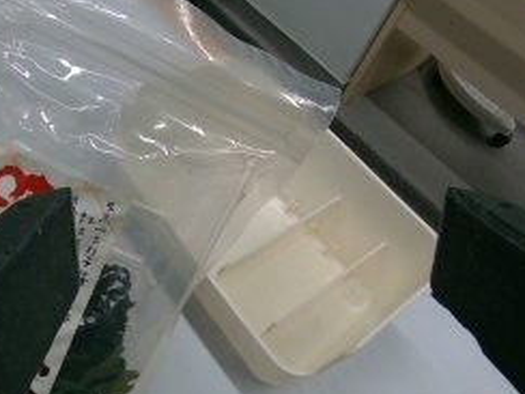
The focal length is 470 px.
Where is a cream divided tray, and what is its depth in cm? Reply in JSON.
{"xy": [319, 274], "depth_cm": 38.7}
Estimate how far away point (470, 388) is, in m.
0.361
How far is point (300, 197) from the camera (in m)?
0.404
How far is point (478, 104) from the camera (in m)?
1.650
